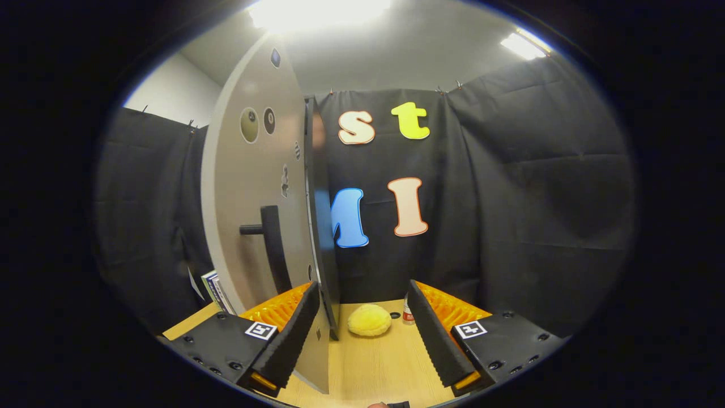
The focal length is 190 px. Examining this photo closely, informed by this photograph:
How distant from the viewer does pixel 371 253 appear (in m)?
0.806

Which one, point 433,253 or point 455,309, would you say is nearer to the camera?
point 455,309

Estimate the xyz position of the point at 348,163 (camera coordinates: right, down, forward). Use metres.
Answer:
(-0.082, -0.248, 0.810)

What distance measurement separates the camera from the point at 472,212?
2.350 ft

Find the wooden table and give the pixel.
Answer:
[368, 368]

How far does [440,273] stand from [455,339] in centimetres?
80.7

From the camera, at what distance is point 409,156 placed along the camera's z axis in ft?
2.571

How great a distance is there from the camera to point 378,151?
0.798m

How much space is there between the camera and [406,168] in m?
0.787

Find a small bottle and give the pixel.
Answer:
(407, 310)

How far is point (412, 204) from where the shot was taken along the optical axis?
786 mm

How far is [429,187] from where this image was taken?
0.777m

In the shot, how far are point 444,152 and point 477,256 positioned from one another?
0.563 metres

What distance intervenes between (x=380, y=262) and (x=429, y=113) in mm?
863

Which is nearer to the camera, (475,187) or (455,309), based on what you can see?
(455,309)

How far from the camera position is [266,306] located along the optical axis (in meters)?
0.095

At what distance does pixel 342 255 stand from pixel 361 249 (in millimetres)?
93

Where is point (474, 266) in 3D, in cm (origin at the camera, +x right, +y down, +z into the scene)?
(49.5, 28.8, 72.0)
